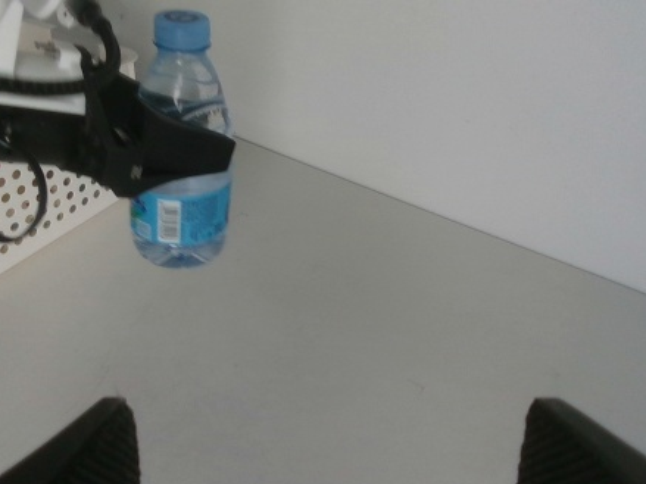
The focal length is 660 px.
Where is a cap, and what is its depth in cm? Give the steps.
Position in the image: (183, 27)
Edge pixels: (155, 30), (209, 30)
Span in the image = 209 − 155 = 54 px
Real span ≈ 3.0 cm
Distance from the camera = focal length × real span / span in the image = 660 × 3.0 / 54 = 36.7 cm
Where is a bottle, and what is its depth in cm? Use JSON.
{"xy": [180, 211], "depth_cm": 40.8}
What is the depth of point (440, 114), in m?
0.61
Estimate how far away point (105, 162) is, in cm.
34.5
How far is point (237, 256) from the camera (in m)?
0.64
